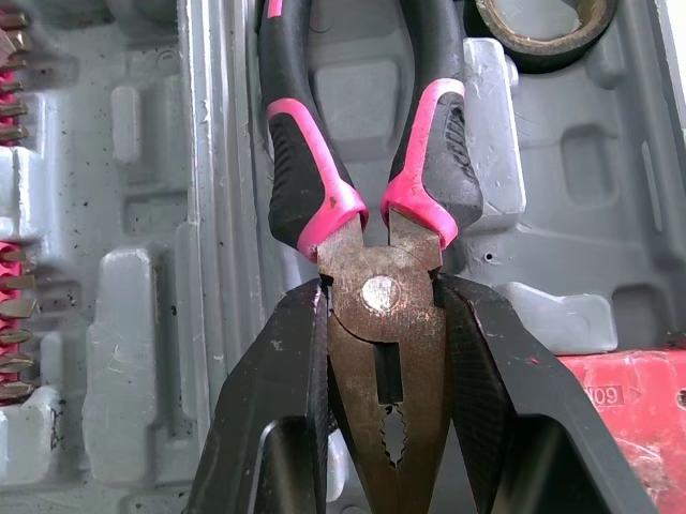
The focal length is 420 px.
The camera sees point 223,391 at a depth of 2.5in.
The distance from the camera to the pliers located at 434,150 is 3.7in.
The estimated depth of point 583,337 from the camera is 4.0in.
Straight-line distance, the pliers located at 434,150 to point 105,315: 3.9in.
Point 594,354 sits 3.9in from the camera.
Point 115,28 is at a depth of 5.4in.
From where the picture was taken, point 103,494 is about 4.6in away.
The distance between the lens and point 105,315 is 4.6in.
